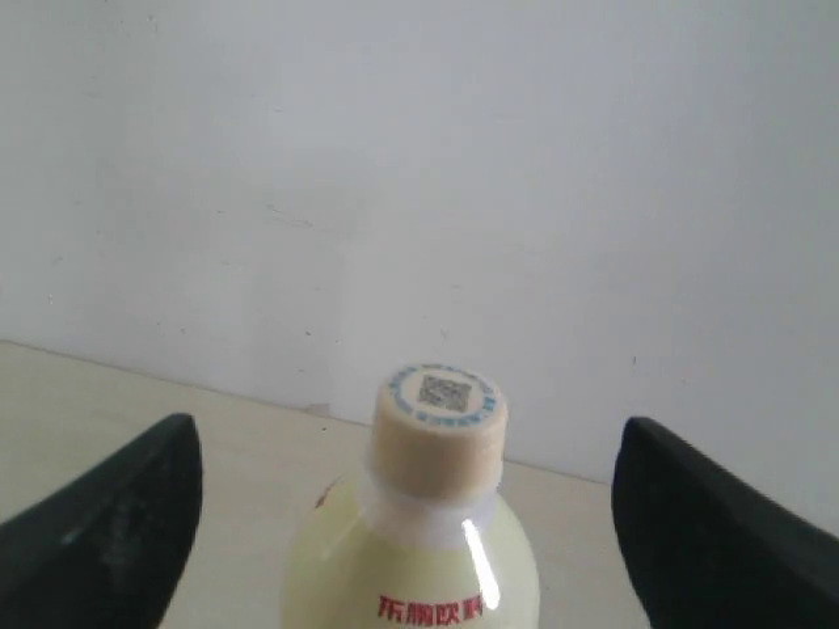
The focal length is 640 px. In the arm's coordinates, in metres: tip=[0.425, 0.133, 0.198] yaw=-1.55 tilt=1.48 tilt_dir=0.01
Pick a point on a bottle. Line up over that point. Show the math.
Bottle: at (420, 565)
Going straight down, the gripper lands at: (396, 591)
Error right in the image ≈ 0.005 m
Error up in the image ≈ 0.004 m
Image right, in the arm's axes = (cos(yaw), sin(yaw)) = (cos(-1.55), sin(-1.55)) = (0.021, -1.000)
Image up, in the arm's axes = (-sin(yaw), cos(yaw)) = (1.000, 0.021)
Move = error right × image right + error up × image up = 0.005 × (0.021, -1.000) + 0.004 × (1.000, 0.021) = (0.004, -0.005) m
Target = tip + move = (0.425, 0.133) + (0.004, -0.005) = (0.429, 0.128) m
Length of the move = √(0.004² + (-0.005)²) = 0.006 m
Lined up before the move (within 0.02 m)? 0.006 < 0.02, so yes
